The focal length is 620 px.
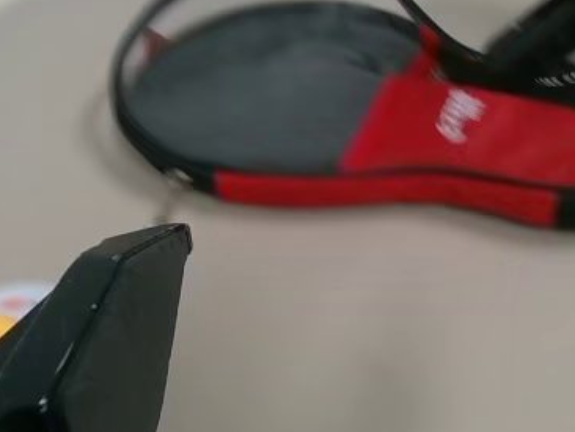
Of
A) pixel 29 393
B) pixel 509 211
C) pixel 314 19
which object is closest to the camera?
pixel 29 393

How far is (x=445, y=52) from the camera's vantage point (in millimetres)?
329

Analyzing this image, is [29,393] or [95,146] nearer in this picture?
[29,393]

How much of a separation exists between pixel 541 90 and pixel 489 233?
92 mm

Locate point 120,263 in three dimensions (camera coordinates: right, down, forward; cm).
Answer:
(-2.0, 0.6, 7.8)

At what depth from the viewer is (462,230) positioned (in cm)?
26.4

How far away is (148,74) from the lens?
0.359 m

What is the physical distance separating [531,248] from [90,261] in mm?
213

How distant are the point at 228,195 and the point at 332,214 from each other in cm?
4.8

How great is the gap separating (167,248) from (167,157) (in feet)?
0.695

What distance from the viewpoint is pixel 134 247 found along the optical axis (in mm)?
84

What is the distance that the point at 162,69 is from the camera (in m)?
0.362

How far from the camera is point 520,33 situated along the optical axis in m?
0.300

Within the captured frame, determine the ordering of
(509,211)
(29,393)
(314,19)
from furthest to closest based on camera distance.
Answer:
(314,19), (509,211), (29,393)

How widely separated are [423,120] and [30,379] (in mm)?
256

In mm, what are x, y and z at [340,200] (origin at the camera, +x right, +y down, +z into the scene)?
(24, -7, 278)

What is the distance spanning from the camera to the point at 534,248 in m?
0.251

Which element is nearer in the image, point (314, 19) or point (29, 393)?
point (29, 393)

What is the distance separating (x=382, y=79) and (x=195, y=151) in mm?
107

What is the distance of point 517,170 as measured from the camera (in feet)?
0.849

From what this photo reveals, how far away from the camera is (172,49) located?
377 mm

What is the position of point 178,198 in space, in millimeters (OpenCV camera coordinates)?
(-50, -8, 296)
